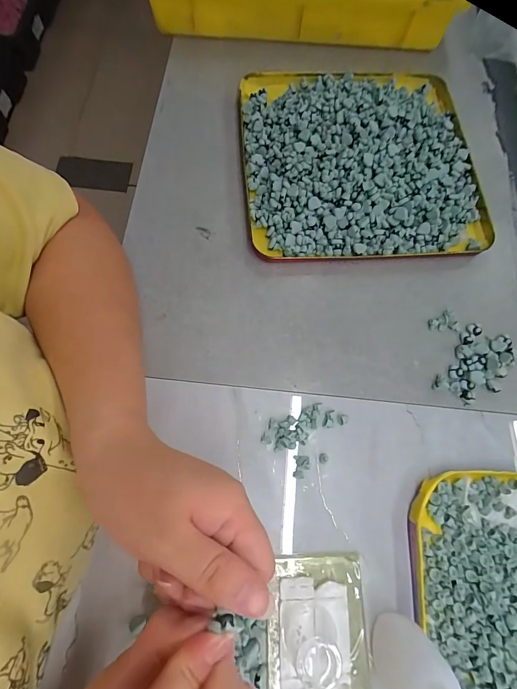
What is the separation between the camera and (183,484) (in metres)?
0.171

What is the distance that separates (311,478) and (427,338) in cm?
16.4

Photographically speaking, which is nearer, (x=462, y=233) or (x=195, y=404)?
(x=195, y=404)

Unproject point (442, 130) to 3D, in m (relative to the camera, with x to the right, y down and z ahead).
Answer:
(0.194, -0.226, 0.367)

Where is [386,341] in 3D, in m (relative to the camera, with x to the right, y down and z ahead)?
(0.117, -0.003, 0.317)

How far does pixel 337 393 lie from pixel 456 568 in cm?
15.0

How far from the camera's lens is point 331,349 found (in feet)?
1.025

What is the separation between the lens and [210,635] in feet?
0.490

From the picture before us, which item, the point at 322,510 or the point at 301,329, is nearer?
the point at 322,510

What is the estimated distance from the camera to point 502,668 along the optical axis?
23.0 centimetres

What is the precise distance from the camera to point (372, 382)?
0.306 metres

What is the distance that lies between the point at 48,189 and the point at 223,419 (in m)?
0.215

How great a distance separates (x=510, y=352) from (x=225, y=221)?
29.1cm

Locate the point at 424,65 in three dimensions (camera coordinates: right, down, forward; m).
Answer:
(0.210, -0.354, 0.441)

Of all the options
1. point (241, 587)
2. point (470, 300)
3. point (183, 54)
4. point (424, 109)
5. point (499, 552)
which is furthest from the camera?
point (183, 54)

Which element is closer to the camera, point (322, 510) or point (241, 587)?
point (241, 587)

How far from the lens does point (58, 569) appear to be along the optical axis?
192 mm

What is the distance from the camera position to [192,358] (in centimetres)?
30.3

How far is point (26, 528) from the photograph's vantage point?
0.578ft

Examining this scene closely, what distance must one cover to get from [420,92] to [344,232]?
21.2 cm

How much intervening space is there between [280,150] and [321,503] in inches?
12.95

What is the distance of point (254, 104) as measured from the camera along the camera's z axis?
0.379m

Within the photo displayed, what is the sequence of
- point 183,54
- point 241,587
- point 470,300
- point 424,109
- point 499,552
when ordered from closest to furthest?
point 241,587 → point 499,552 → point 470,300 → point 424,109 → point 183,54
